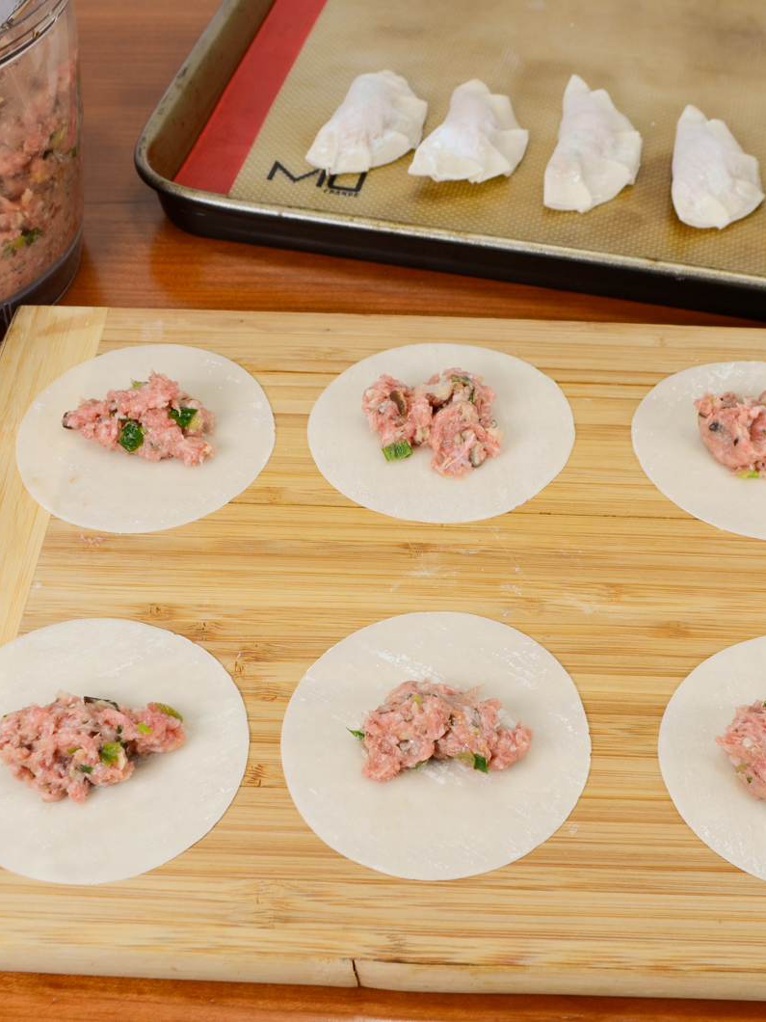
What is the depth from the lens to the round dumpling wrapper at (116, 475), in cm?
50.0
